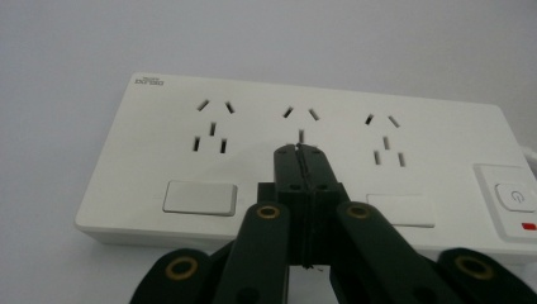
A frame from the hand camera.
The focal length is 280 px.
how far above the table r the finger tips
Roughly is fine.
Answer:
4 cm
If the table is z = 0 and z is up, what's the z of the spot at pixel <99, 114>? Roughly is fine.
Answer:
0 cm
